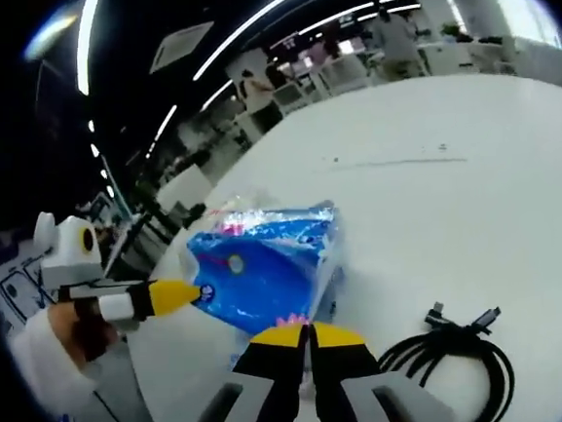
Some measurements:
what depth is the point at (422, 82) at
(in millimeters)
486 mm.
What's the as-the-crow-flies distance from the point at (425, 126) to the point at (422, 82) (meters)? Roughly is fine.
0.40 m.
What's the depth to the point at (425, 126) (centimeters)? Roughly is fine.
30 cm.
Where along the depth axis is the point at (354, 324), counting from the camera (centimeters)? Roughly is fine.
15 cm.
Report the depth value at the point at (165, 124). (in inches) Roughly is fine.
166 in.
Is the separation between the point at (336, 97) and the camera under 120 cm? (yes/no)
Yes.
